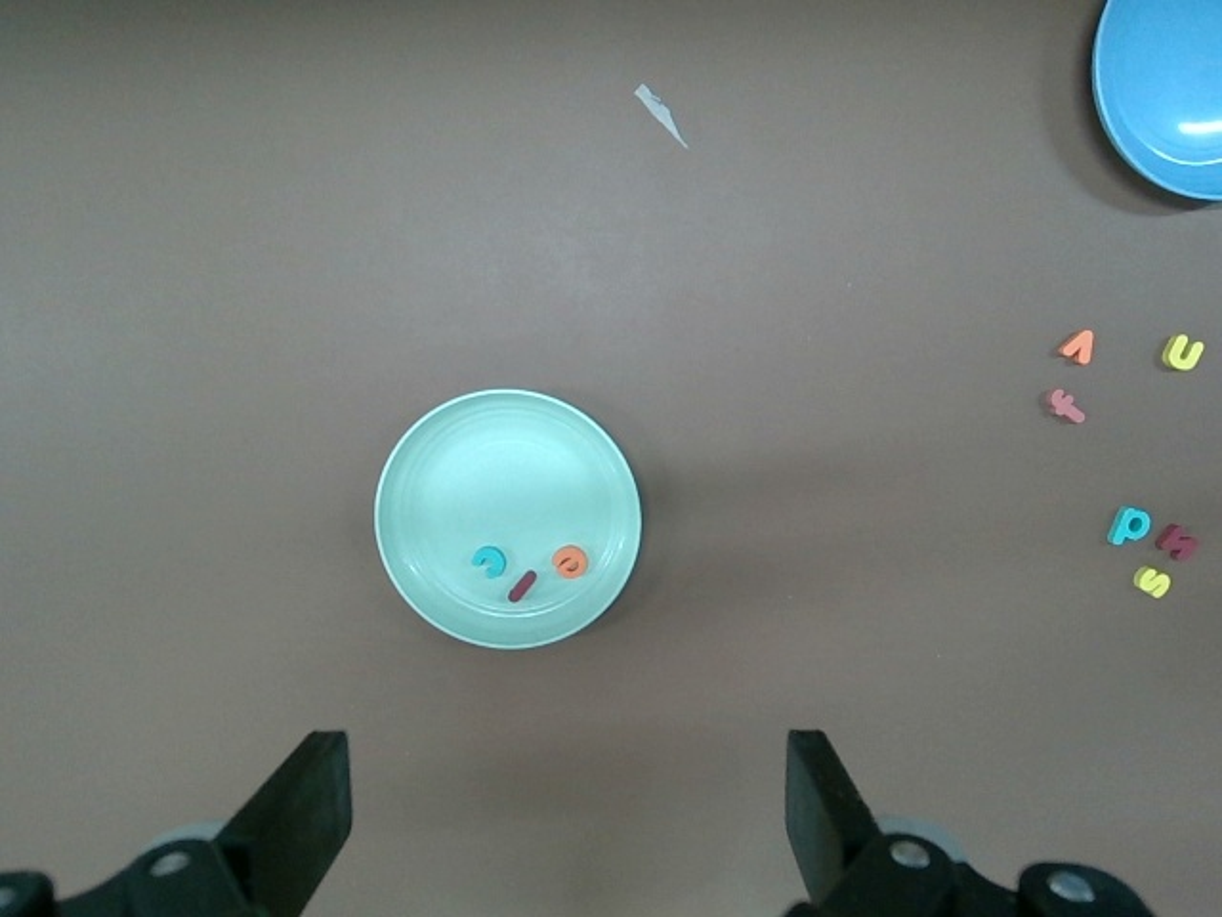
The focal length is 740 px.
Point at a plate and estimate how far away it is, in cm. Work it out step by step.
Position in the image: (503, 482)
Endpoints: (414, 425), (601, 611)
Size in pixels = √((601 - 414)² + (611 - 425)²) = 264 px
True size ≈ 19.7 cm
Depth = focal length · true size / size in pixels = 740 · 19.7 / 264 = 55.2 cm
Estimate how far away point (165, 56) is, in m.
0.52
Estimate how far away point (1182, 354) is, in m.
0.56
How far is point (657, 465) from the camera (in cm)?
57.1
